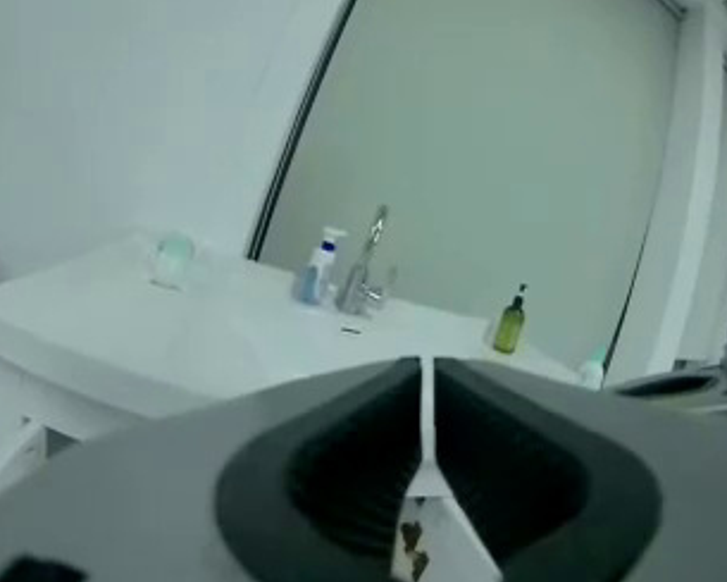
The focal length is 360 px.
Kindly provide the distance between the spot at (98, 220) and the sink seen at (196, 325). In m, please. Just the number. 0.421
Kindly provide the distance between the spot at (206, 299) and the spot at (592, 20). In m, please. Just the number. 1.634
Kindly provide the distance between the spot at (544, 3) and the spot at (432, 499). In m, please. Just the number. 1.510
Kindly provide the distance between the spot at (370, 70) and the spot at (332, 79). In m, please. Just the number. 0.118
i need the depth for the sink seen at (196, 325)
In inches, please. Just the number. 22.1
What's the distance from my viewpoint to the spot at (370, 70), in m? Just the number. 0.903
